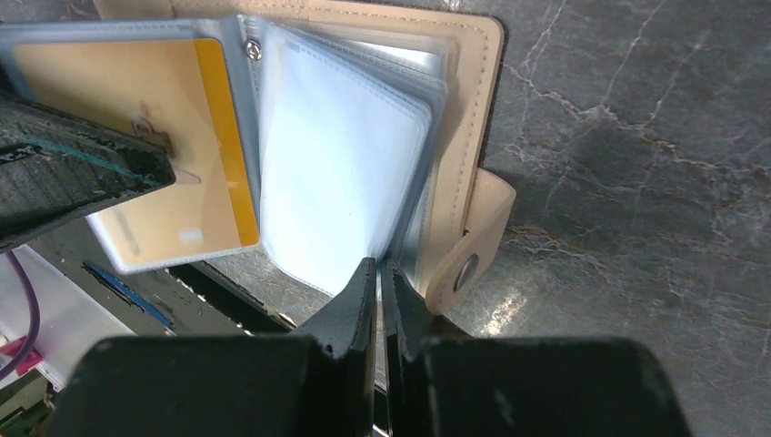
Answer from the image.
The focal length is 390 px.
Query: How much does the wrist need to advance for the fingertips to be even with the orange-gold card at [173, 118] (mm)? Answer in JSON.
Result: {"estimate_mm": 32}
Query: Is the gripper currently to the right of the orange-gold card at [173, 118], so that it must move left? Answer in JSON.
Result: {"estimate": true}
